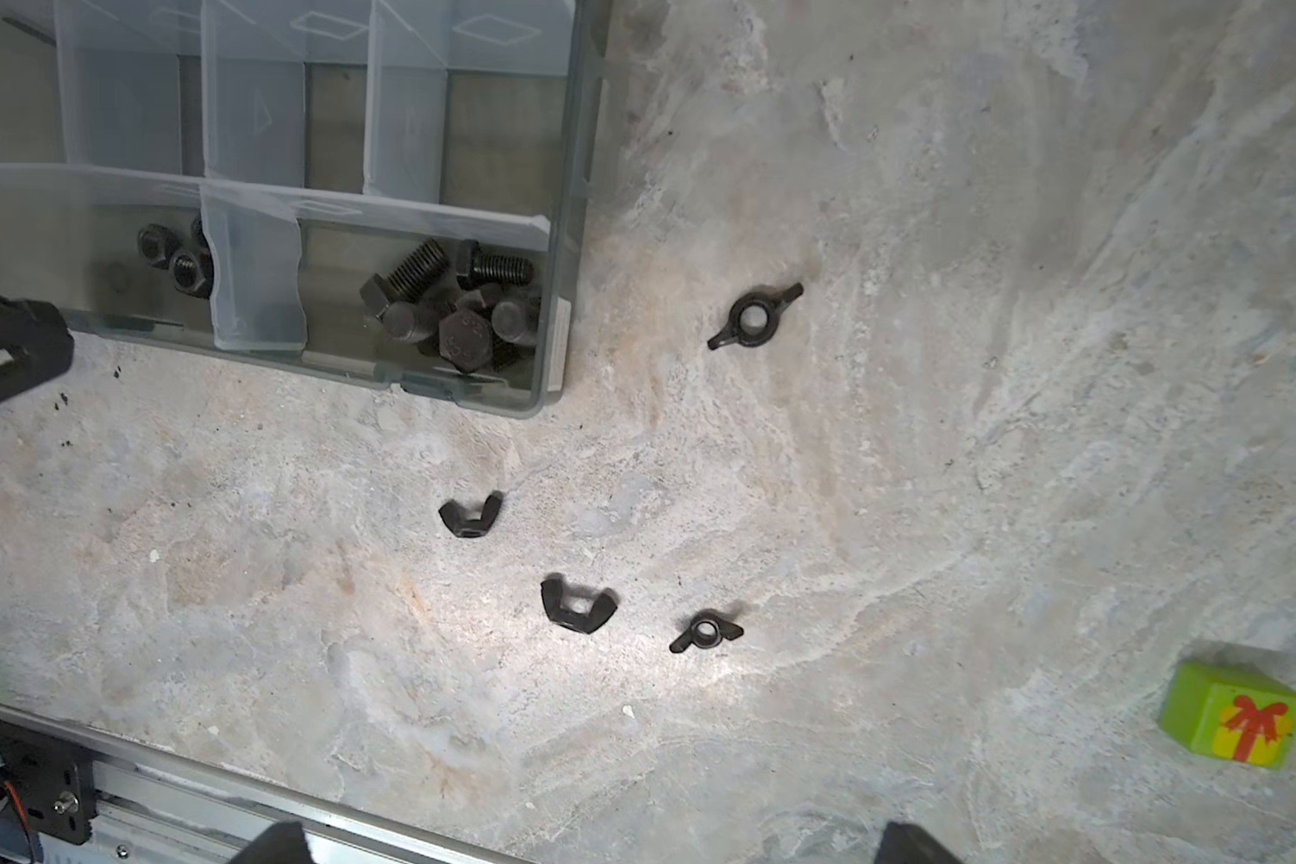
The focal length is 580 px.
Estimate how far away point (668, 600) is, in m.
0.29
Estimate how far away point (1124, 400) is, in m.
0.23
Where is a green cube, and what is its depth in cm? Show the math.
Location: (1235, 714)
Endpoints: (1222, 758), (1244, 669)
Span in the image = √((1244 − 1222)² + (758 − 669)²) = 92 px
Actual span ≈ 3.4 cm
Distance = focal length × actual span / span in the image = 580 × 3.4 / 92 = 21.4 cm
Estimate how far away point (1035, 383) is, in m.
0.23
